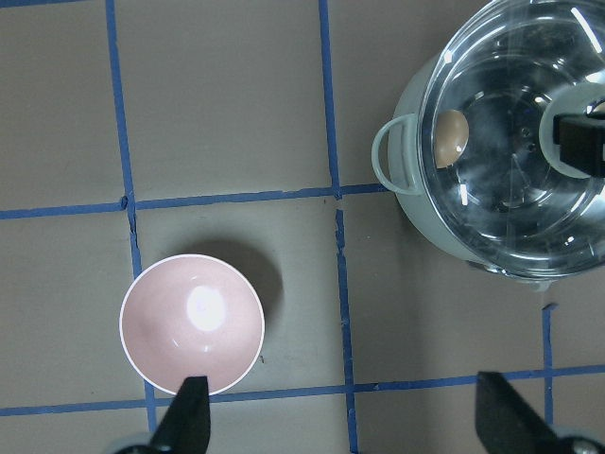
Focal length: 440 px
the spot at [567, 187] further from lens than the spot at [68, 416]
no
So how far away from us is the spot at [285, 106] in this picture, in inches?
19.7
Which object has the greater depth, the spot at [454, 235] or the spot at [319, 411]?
spot at [319, 411]
